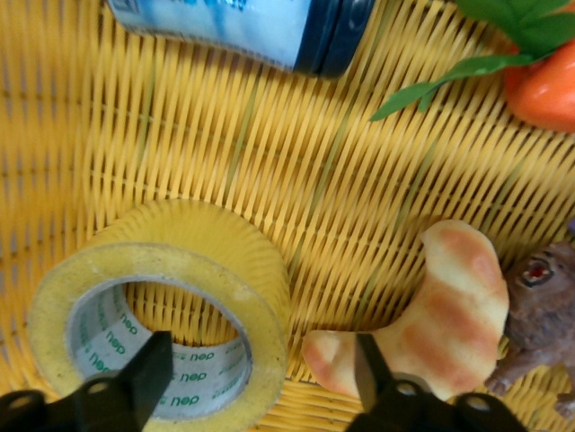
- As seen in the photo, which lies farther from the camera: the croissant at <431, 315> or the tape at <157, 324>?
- The tape
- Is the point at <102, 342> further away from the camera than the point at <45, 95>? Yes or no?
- Yes
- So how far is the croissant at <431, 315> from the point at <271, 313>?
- 0.085 metres
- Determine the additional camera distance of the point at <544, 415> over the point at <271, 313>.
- 0.080 metres
